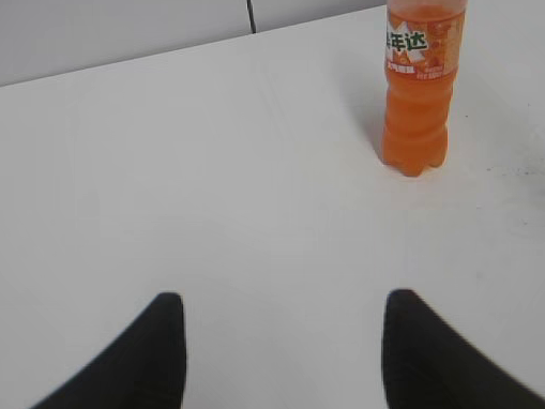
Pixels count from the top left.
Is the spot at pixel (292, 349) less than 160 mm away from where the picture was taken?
No
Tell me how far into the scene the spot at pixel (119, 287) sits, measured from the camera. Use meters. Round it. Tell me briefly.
The z-distance from the camera to the spot at pixel (119, 287) is 0.47 m.
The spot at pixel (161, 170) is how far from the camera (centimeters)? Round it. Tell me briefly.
The spot at pixel (161, 170) has a depth from the camera of 57 cm.
